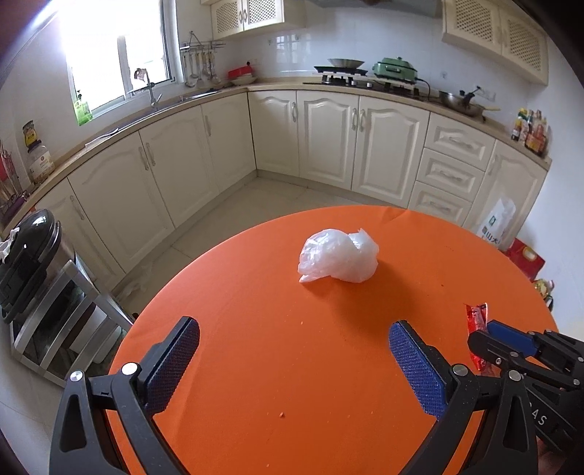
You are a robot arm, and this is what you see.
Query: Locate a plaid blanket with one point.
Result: Plaid blanket not found
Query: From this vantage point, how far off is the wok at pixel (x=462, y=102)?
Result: About 78.6 cm
